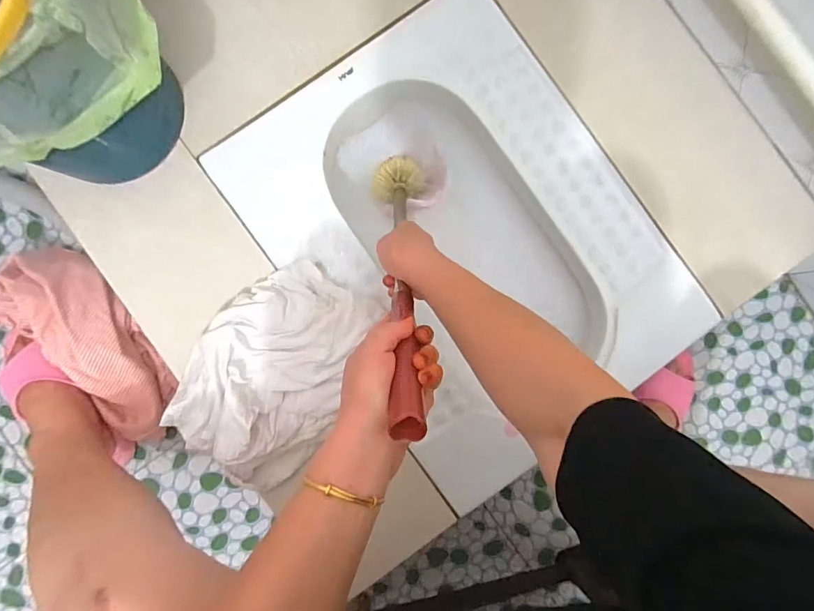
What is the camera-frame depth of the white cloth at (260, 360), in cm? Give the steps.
Opposite edges: (323, 267), (220, 467)
Actual span across the view ≈ 27.1 cm
Span in pixels = √((323 - 220)² + (467 - 267)²) = 225 px
Focal length ≈ 430 px
Depth = focal length × actual span / span in pixels = 430 × 27.1 / 225 = 51.8 cm
